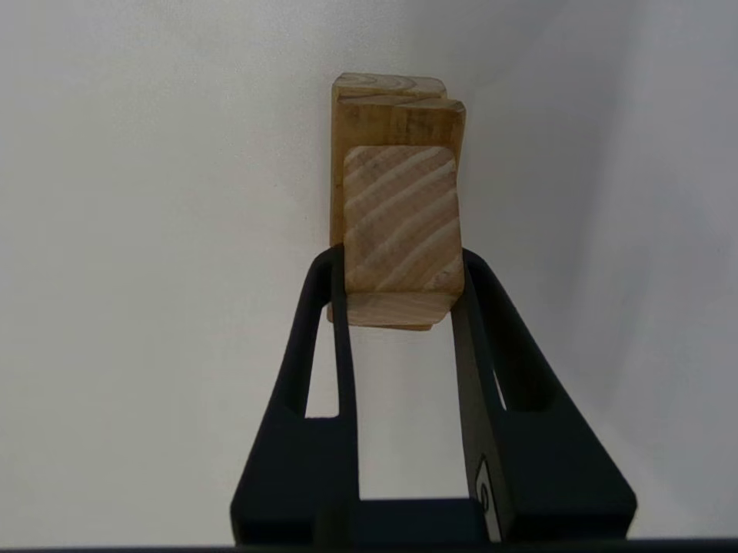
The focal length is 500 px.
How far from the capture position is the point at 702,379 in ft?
0.616

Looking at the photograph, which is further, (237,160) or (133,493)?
(133,493)

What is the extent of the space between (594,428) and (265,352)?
0.139 metres

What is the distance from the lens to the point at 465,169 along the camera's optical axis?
6.24 inches

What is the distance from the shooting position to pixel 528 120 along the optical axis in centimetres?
15.0

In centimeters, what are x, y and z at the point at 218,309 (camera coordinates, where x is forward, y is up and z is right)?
(19.3, -1.3, -5.9)

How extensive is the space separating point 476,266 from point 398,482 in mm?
152

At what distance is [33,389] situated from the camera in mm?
224

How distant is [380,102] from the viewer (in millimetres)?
113

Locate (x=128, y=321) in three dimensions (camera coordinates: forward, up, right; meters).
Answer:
(0.200, -0.018, -0.098)

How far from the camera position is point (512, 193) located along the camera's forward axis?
0.161m

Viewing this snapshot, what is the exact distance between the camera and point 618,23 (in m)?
0.136

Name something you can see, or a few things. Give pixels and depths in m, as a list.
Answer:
- white counter [58, 230]: 0.183 m

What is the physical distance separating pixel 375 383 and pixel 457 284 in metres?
0.106

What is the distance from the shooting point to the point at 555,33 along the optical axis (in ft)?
0.454

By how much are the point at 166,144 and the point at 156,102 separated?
1.3cm

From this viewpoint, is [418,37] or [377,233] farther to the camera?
[418,37]

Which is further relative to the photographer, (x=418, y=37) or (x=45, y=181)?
(x=45, y=181)
